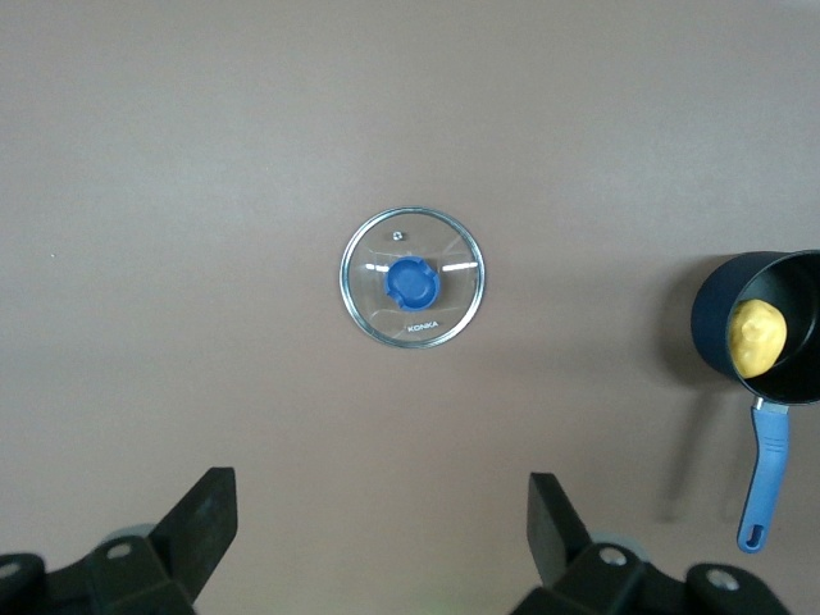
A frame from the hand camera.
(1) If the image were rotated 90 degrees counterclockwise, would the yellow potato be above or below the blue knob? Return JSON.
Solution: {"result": "above"}
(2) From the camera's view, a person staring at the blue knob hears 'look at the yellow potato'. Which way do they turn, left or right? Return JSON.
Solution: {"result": "right"}
